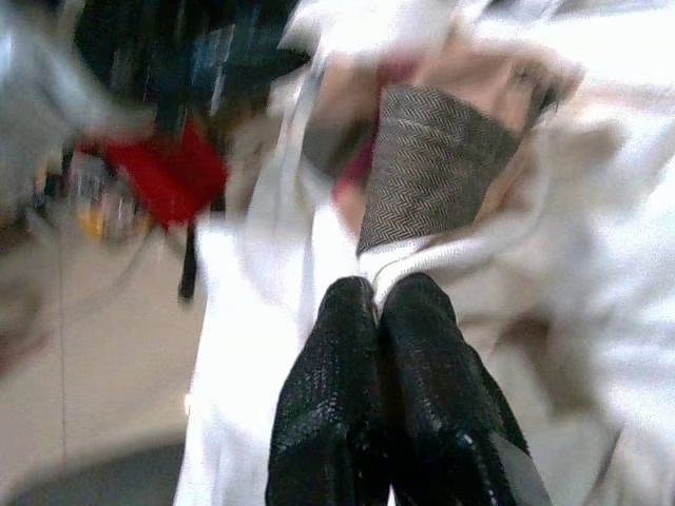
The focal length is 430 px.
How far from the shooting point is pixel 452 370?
0.206 ft

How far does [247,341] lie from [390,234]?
13.2 centimetres

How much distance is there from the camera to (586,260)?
0.134 m

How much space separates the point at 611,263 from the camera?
0.439 feet

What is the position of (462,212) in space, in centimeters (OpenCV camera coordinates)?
(3.0, -0.9, 10.0)

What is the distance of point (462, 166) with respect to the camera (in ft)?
0.327

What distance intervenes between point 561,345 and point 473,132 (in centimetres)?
7.6

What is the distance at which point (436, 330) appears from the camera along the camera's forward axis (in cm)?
7.0

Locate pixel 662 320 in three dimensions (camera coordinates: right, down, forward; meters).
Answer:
(0.099, 0.021, 0.127)

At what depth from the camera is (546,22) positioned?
0.655 feet

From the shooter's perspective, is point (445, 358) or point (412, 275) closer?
point (445, 358)

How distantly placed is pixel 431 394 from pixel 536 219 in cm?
8.6

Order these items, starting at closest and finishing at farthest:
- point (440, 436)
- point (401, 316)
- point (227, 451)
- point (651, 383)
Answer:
point (440, 436)
point (401, 316)
point (651, 383)
point (227, 451)

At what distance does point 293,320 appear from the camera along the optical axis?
19.7 cm

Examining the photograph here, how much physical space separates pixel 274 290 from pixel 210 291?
0.143 ft

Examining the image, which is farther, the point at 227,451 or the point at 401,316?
the point at 227,451

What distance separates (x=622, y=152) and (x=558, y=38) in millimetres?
73

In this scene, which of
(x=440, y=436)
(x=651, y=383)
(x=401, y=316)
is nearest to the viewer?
(x=440, y=436)

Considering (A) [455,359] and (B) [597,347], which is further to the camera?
(B) [597,347]

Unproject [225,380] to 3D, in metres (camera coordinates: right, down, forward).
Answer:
(-0.051, 0.060, 0.197)

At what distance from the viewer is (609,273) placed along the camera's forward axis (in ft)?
0.439

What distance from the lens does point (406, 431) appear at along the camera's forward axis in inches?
2.43

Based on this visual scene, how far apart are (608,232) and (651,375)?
4.4cm
